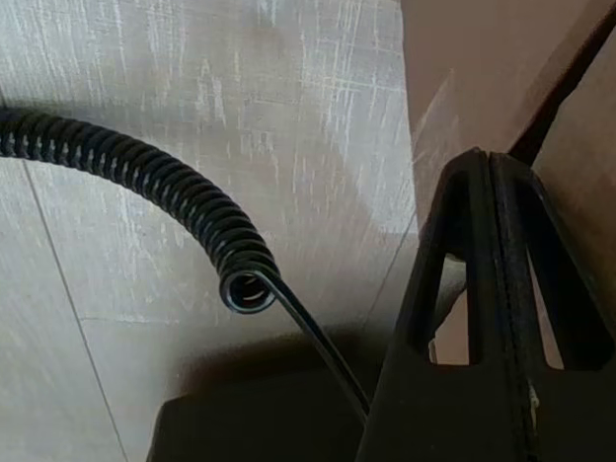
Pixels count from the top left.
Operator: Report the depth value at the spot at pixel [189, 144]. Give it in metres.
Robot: 0.346 m
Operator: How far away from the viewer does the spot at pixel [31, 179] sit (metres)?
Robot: 0.380 m
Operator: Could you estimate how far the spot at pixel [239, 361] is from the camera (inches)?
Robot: 23.1 in
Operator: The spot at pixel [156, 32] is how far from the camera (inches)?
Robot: 11.2 in
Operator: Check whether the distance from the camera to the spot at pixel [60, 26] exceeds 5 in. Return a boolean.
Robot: true
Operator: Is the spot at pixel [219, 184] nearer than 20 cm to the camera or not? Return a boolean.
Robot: false
